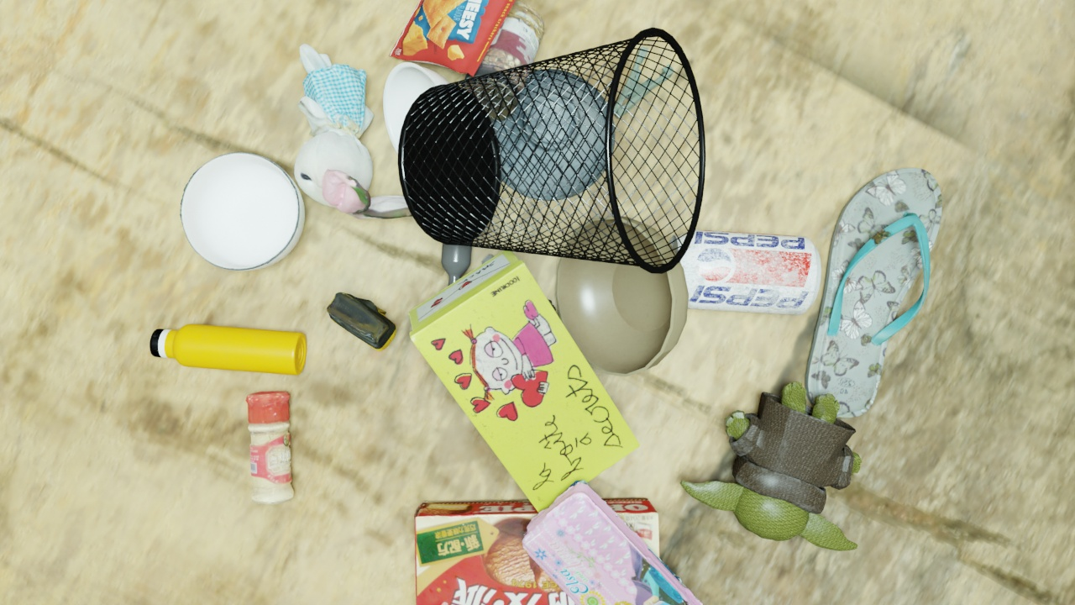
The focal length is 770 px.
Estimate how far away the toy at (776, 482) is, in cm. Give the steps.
Edge pixels: (682, 481), (850, 480)
Physical size ≈ 16.4 cm
Size in the image = sqrt((850 - 682)^2 + (481 - 480)^2) = 168 px
Distance = focal length * physical size / size in the image = 770 * 16.4 / 168 = 75.2 cm
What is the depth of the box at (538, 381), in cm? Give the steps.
Edge pixels: (457, 279), (591, 480)
Physical size ≈ 22.5 cm
Size in the image = sqrt((591 - 457)^2 + (480 - 279)^2) = 242 px
Distance = focal length * physical size / size in the image = 770 * 22.5 / 242 = 71.6 cm
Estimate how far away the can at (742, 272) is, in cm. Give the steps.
Edge pixels: (680, 264), (820, 273)
Physical size ≈ 13.8 cm
Size in the image = sqrt((820 - 680)^2 + (273 - 264)^2) = 140 px
Distance = focal length * physical size / size in the image = 770 * 13.8 / 140 = 75.9 cm
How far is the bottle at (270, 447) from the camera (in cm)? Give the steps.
Edge pixels: (268, 391), (273, 503)
Physical size ≈ 11.2 cm
Size in the image = sqrt((273 - 268)^2 + (503 - 391)^2) = 112 px
Distance = focal length * physical size / size in the image = 770 * 11.2 / 112 = 77.0 cm
